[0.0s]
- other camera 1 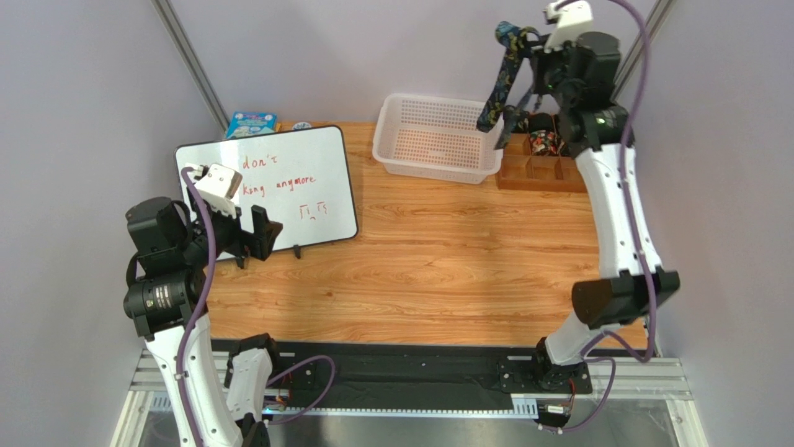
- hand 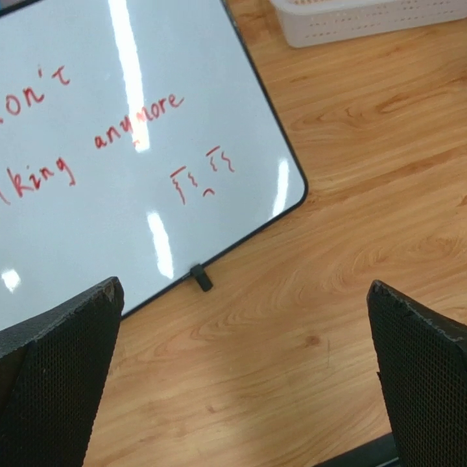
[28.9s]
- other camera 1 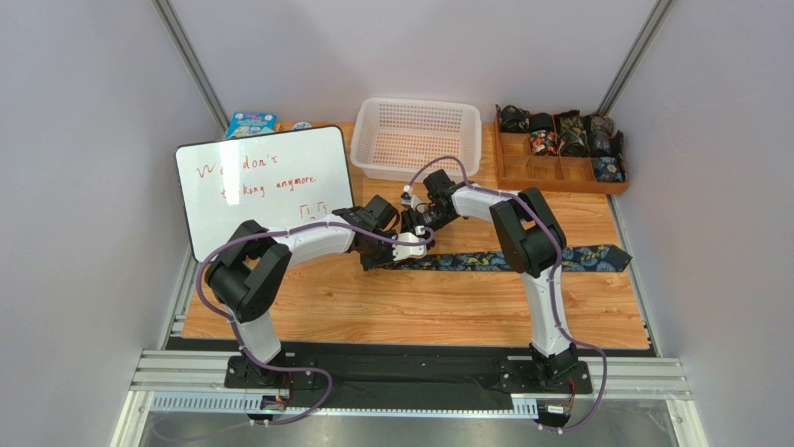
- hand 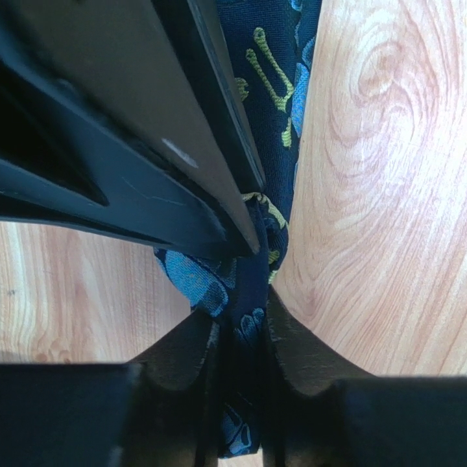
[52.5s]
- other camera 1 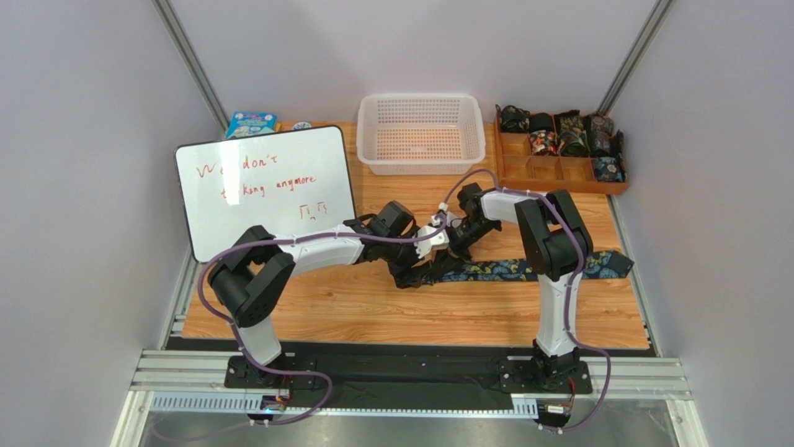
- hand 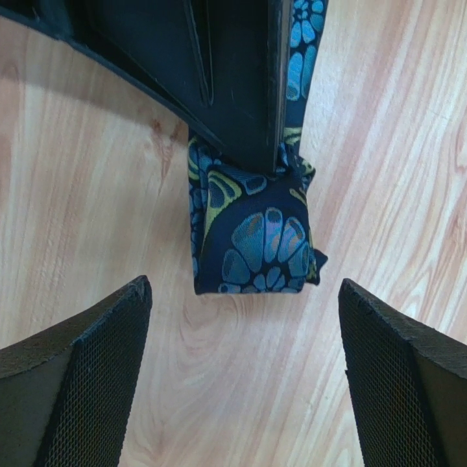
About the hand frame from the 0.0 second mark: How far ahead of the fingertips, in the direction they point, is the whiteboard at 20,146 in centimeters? approx. 22.5 cm
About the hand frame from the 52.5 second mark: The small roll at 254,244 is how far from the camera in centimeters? approx. 14.4 cm
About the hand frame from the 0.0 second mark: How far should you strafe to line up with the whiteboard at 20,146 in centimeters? left by 20.7 cm
